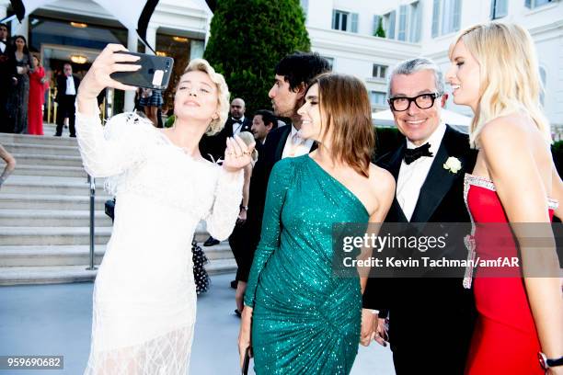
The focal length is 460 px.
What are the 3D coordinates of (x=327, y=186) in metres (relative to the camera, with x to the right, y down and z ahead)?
(0.19, -0.01, 1.86)

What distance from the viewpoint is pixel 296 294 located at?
1813mm

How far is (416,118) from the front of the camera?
2.29 meters

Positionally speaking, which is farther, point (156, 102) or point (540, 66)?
point (540, 66)

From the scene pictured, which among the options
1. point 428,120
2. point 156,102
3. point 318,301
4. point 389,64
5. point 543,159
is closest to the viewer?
point 543,159

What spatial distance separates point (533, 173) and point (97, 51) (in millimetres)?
18413

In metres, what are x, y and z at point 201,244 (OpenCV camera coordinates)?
(-1.10, 0.78, 6.27)

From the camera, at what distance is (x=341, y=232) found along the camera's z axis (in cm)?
185

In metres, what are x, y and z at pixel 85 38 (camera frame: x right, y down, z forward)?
(-7.36, -5.61, 17.16)

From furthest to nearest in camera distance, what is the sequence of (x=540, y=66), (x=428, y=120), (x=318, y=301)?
1. (x=540, y=66)
2. (x=428, y=120)
3. (x=318, y=301)

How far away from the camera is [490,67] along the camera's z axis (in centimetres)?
160

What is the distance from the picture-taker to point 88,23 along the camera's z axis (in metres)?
16.7

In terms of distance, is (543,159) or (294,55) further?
(294,55)

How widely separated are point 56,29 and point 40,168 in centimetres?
1184

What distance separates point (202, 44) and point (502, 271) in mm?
17620

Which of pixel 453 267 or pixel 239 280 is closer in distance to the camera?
pixel 453 267

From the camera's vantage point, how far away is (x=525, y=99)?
1.57m

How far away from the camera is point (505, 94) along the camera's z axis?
157 cm

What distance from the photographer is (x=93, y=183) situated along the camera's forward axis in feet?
17.1

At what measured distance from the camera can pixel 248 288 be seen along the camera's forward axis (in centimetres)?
197

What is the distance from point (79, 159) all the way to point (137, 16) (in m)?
5.26

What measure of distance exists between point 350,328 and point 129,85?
1299 mm

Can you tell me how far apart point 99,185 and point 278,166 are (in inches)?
234
